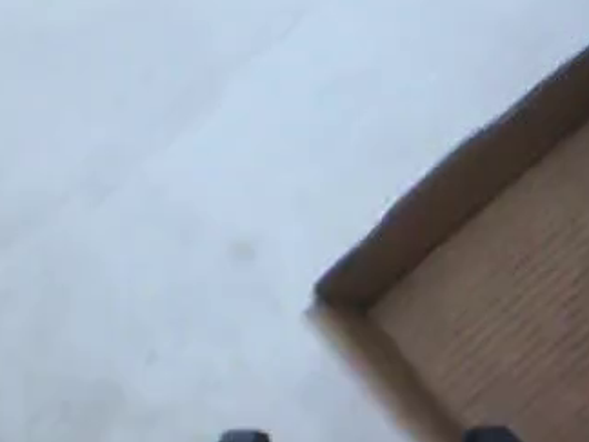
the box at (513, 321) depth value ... 11.4 inches.
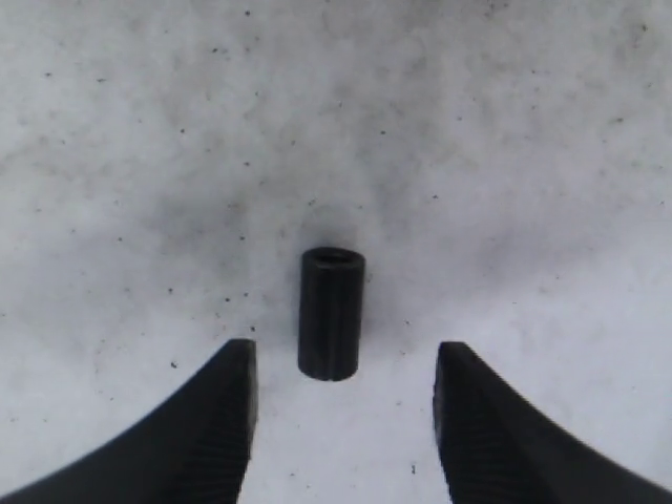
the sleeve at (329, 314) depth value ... 5.6 inches.
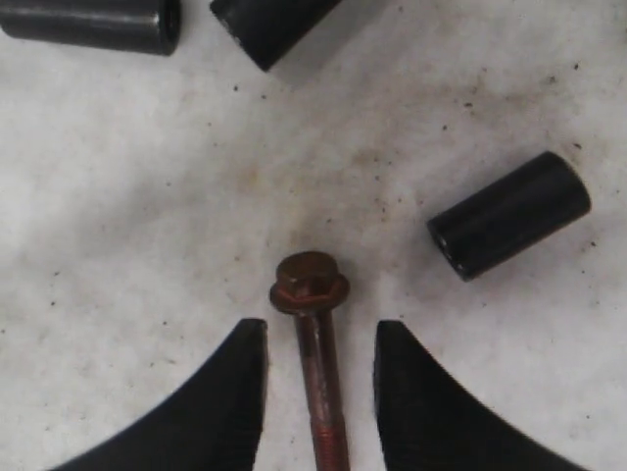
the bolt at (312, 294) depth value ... 4.7 inches.
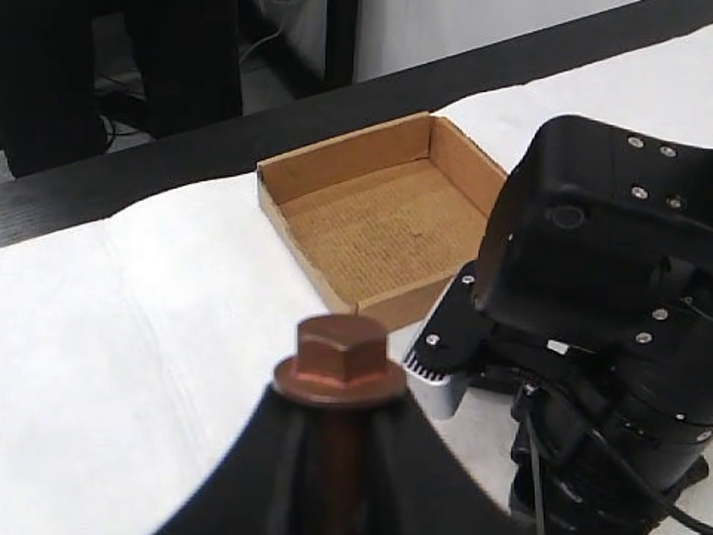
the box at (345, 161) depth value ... 22.2 inches.
